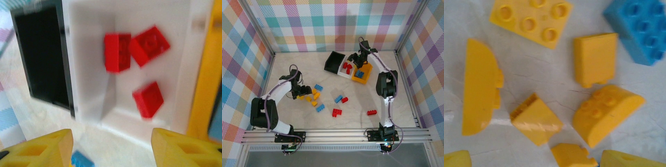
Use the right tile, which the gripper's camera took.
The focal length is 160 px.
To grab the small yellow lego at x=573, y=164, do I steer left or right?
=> right
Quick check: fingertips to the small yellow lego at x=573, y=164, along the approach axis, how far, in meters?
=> 0.036 m
